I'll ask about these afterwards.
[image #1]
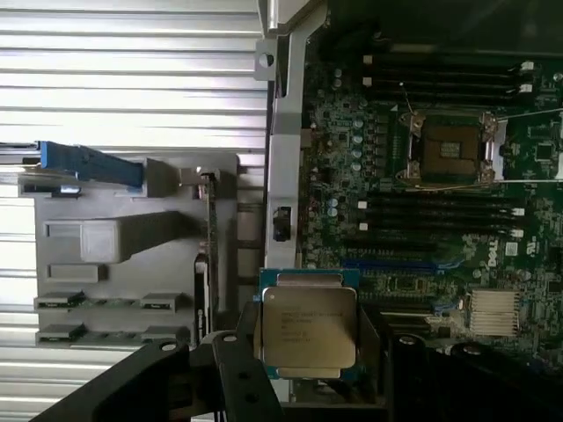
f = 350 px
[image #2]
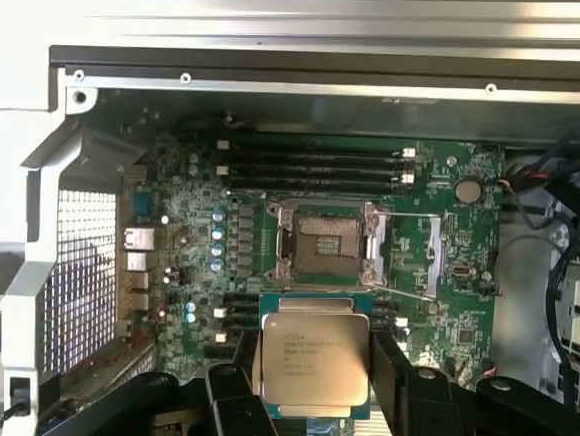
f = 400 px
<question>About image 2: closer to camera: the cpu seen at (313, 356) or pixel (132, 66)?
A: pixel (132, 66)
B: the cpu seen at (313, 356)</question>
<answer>B</answer>
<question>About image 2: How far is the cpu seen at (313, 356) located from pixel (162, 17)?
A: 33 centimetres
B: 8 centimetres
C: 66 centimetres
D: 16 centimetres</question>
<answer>D</answer>
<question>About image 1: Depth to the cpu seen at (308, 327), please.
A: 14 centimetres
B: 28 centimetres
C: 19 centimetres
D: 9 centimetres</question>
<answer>A</answer>
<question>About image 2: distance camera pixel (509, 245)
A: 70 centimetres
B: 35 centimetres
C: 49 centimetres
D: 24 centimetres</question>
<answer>B</answer>
